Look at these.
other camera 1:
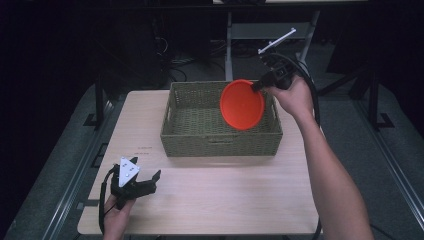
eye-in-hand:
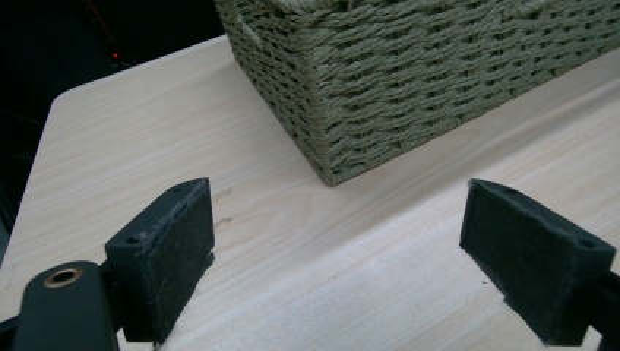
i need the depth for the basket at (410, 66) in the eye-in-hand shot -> 19.2 cm
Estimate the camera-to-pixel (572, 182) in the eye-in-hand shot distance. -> 19.3 cm
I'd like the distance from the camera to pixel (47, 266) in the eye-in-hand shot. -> 22.0 cm
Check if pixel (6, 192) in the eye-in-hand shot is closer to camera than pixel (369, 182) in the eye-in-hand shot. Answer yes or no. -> No
